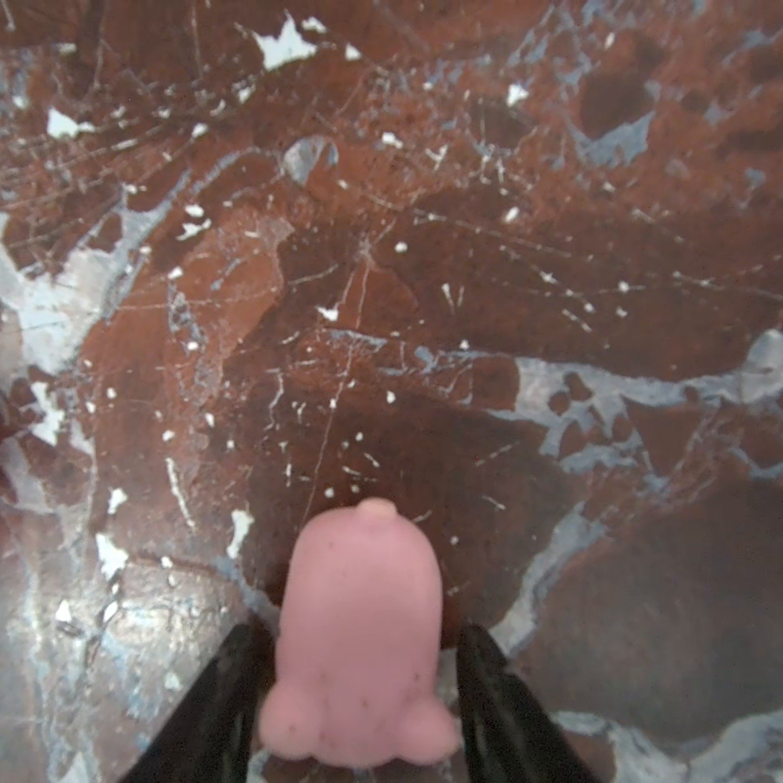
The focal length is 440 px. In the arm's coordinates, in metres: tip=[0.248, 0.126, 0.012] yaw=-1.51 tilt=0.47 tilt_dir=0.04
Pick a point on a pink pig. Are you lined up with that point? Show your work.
Pink pig: pixel (363, 611)
Spot straight below the gripper: (346, 647)
Error right in the picture ≈ 0.004 m
Error up in the picture ≈ 0.011 m
Picture right, in the arm's axes = (cos(yaw), sin(yaw)) = (cos(-1.51), sin(-1.51)) = (0.061, -0.998)
Picture up, in the arm's axes = (-sin(yaw), cos(yaw)) = (0.998, 0.061)
Move = error right × picture right + error up × picture up = 0.004 × (0.061, -0.998) + 0.011 × (0.998, 0.061) = (0.011, -0.003) m
Goal = tip + move = (0.248, 0.126) + (0.011, -0.003) = (0.259, 0.123) m
Distance to move = √(0.011² + (-0.003)²) = 0.011 m
Lined up (within 0.02 m)? 0.011 < 0.02, so yes
